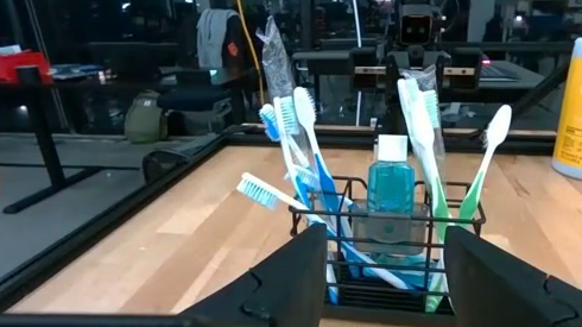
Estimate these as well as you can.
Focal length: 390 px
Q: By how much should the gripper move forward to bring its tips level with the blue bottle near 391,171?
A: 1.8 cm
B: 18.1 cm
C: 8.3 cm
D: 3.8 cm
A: B
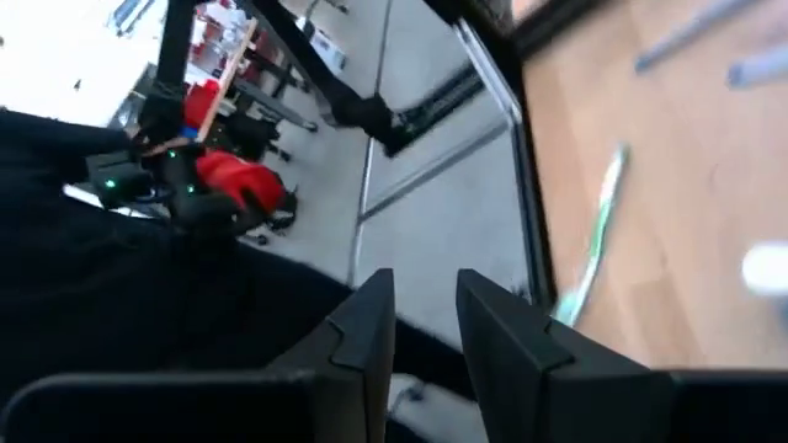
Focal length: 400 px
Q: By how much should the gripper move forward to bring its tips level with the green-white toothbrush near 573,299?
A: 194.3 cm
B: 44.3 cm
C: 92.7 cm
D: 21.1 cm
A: D
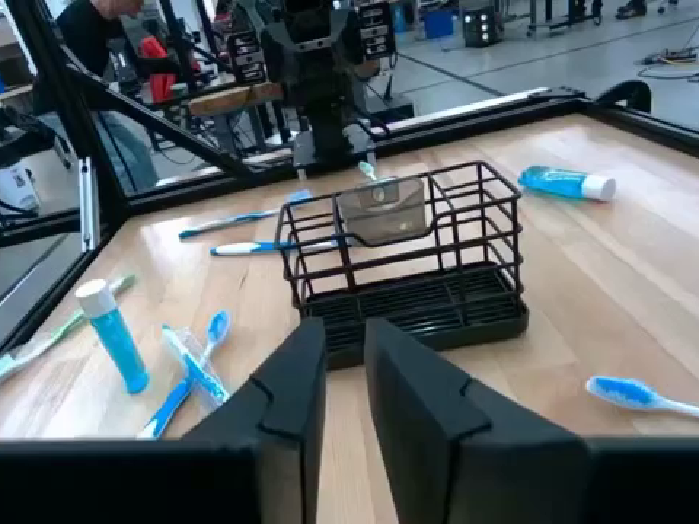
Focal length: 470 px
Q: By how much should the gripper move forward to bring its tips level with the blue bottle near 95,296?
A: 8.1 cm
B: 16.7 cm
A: B
